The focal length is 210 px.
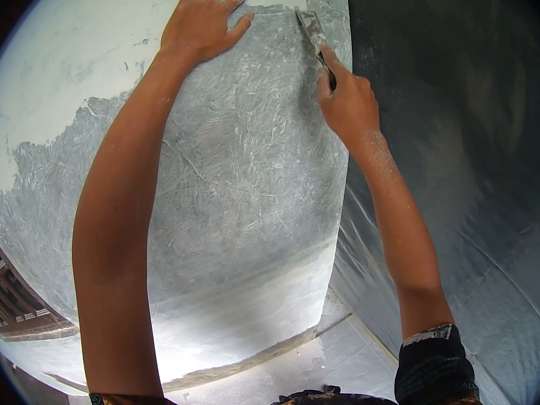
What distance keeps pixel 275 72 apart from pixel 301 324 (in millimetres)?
1052

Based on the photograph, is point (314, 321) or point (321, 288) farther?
point (314, 321)

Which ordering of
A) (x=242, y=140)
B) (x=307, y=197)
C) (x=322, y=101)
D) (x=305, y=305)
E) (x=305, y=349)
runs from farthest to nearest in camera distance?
(x=305, y=349), (x=305, y=305), (x=307, y=197), (x=242, y=140), (x=322, y=101)

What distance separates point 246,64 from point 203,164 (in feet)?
0.555

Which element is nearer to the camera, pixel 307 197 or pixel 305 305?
pixel 307 197

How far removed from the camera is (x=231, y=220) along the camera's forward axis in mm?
396

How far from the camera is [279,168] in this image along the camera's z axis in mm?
380

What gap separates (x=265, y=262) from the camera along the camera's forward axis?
0.504 meters

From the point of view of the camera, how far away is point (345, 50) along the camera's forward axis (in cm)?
28.9

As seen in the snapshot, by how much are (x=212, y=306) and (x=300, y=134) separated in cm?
48.8

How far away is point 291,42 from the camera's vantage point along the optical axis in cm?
25.6

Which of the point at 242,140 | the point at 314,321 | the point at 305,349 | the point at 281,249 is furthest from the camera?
the point at 305,349

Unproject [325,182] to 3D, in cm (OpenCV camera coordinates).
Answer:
(12.2, -4.4, 44.6)

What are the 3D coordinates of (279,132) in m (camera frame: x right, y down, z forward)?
(0.015, -0.120, 0.340)

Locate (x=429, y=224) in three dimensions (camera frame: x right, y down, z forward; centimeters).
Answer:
(38.6, 5.2, 39.1)

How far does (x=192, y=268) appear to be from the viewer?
414mm

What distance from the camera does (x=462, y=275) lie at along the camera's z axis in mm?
332

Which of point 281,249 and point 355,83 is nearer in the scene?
point 355,83

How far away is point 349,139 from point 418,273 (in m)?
0.207

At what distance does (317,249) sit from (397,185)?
38.8 centimetres

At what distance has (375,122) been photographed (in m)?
0.234

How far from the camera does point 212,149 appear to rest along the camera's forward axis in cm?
30.8

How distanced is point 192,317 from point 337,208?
512 millimetres
